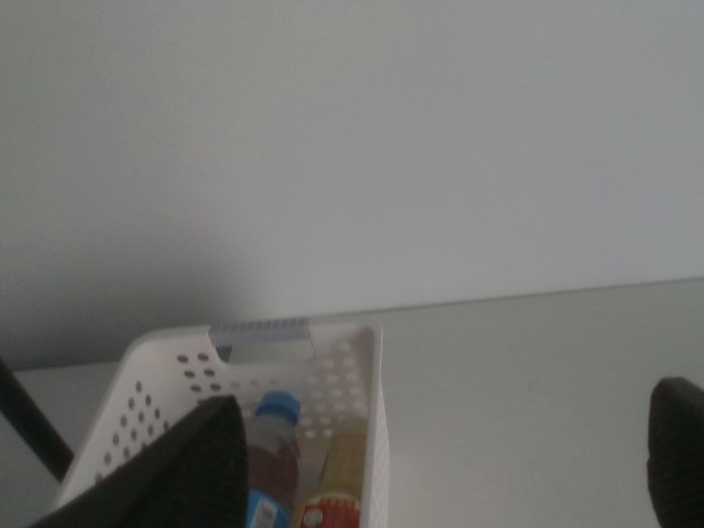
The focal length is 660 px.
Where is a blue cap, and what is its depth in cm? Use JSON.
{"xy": [277, 404], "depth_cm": 49.9}
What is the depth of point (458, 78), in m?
0.53
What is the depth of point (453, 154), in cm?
56.8
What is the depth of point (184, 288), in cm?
65.4
